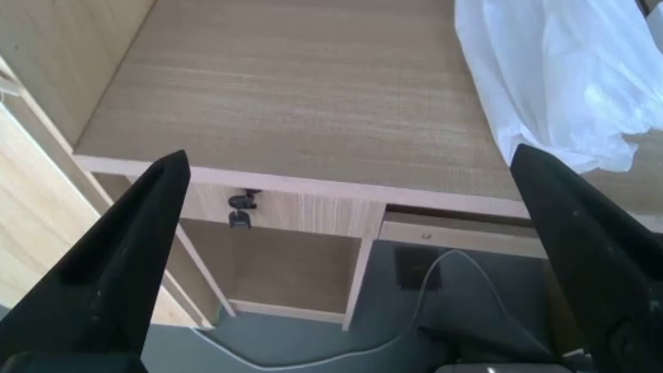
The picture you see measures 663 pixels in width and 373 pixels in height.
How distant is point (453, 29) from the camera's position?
50.6 centimetres

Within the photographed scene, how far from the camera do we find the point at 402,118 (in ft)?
1.39

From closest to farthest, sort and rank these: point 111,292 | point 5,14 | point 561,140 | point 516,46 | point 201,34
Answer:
point 111,292, point 5,14, point 561,140, point 516,46, point 201,34

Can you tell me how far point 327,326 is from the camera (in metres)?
0.97

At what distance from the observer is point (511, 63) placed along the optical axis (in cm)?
39.7

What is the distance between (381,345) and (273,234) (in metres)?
0.35

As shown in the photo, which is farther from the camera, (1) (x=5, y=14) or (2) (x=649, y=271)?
(1) (x=5, y=14)

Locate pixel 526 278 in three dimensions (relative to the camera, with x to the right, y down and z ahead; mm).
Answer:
(482, 229, 1055)

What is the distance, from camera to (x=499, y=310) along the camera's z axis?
1.01m

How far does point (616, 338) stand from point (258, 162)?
0.33 metres

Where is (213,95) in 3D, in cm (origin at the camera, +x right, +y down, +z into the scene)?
(-12.4, -9.5, 42.9)

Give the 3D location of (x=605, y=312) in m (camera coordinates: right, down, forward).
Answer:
(0.057, 0.026, 0.089)

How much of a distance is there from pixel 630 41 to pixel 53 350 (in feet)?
1.27

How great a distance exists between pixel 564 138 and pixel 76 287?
0.37 metres

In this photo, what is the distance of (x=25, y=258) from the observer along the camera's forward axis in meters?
0.61

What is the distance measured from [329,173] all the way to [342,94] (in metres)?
0.10

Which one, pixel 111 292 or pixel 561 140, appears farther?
pixel 561 140

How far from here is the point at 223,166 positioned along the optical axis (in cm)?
38.0

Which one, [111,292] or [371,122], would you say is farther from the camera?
[371,122]

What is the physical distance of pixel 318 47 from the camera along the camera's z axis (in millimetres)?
477

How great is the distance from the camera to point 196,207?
18.52 inches

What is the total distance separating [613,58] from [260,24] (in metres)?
0.36

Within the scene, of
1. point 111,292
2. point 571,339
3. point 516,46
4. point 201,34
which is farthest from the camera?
point 571,339
